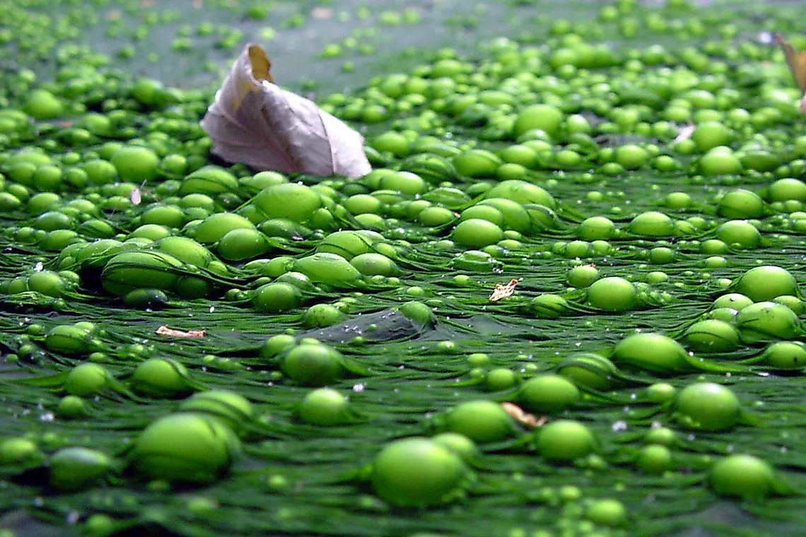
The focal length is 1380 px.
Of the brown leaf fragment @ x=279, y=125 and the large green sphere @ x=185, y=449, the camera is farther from the brown leaf fragment.
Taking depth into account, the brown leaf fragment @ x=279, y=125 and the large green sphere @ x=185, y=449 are 0.191 metres apart.
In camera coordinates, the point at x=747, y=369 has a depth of 0.303 metres.
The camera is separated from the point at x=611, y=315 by 0.331 metres.
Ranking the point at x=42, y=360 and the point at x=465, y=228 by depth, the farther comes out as the point at x=465, y=228.
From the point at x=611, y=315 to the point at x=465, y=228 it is 0.061 metres.
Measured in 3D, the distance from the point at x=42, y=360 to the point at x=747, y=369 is 0.156 metres.
